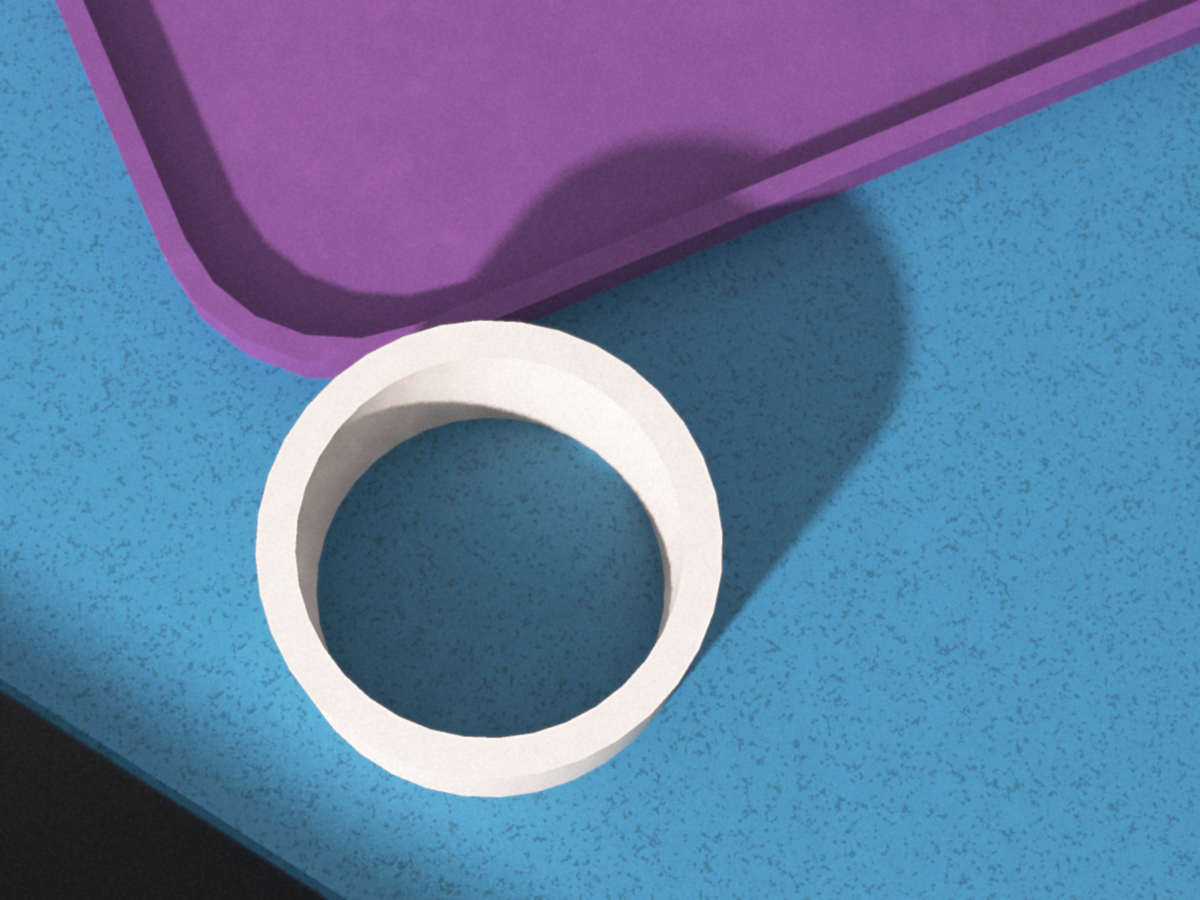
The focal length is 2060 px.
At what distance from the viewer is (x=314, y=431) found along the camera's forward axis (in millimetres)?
407

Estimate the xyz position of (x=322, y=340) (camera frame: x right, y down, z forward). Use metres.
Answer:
(-0.060, -0.024, 0.448)

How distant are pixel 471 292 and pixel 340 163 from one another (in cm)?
4.3

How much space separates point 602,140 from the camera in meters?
0.47

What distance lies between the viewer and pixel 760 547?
455mm

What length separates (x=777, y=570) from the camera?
1.490 ft

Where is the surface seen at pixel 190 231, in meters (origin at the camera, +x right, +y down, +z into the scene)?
(-0.092, -0.049, 0.463)

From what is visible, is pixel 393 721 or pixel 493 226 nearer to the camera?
pixel 393 721

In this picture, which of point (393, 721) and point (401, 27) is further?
point (401, 27)

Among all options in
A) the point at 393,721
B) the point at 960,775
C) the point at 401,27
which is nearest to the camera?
the point at 393,721

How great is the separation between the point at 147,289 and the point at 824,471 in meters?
0.16

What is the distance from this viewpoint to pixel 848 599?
0.45 meters

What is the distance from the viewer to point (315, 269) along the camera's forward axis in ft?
1.52

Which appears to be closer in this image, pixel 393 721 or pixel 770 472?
pixel 393 721

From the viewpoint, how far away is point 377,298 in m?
0.46

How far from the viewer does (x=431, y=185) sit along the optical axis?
0.47 m

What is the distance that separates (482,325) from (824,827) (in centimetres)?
13.1

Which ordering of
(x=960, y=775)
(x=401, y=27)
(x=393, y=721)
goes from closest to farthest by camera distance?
1. (x=393, y=721)
2. (x=960, y=775)
3. (x=401, y=27)

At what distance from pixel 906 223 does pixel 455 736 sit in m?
0.17

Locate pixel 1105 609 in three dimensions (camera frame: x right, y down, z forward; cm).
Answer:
(11.2, 3.5, 45.5)

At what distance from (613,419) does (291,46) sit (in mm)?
125

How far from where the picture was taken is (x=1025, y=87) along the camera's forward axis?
0.47 m

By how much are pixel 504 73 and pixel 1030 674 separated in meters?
0.18
